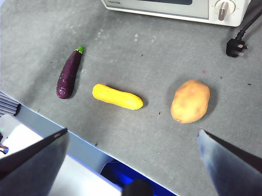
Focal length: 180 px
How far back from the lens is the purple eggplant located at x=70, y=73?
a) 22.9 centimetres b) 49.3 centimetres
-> b
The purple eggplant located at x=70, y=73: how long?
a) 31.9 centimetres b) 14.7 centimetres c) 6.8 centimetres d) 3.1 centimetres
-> b
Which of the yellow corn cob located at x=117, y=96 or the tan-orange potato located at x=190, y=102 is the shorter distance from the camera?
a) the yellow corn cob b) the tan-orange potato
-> b
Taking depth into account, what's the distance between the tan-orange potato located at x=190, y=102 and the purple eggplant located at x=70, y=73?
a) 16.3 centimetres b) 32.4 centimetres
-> b
